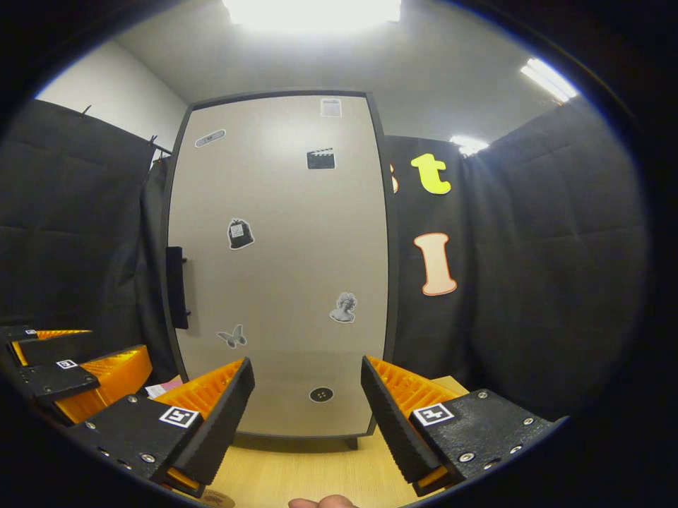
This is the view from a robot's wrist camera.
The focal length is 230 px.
**Question:** Work out which of the spot at pixel (x=404, y=317) and the butterfly at pixel (x=232, y=336) is closer to the camera.
**Answer:** butterfly at pixel (x=232, y=336)

**Question:** camera to the spot at pixel (x=243, y=121) distance pls
Give it in centimetres. Just the number.
**Answer:** 31.2

**Question:** Can you tell how far the spot at pixel (x=380, y=389) is from the camera in centimetres? Just the number.
**Answer:** 10.2

**Question:** Quick one: depth of the spot at pixel (x=222, y=194) in centimetres? Just the number.
**Answer:** 30.5

**Question:** How far is the butterfly at pixel (x=232, y=336) from the spot at pixel (x=222, y=194) in centimetres? Just the number.
**Answer:** 25.3

**Question:** At what distance from the camera does the spot at pixel (x=460, y=265) appear in centimetres? Just the number.
**Answer:** 87.9

